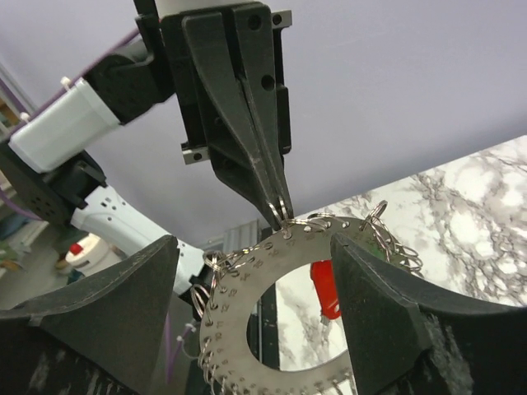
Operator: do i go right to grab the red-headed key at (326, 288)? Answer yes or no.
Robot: Yes.
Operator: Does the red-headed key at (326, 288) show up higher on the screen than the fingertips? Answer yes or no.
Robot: No.
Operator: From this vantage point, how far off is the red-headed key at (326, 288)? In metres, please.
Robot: 0.172 m.
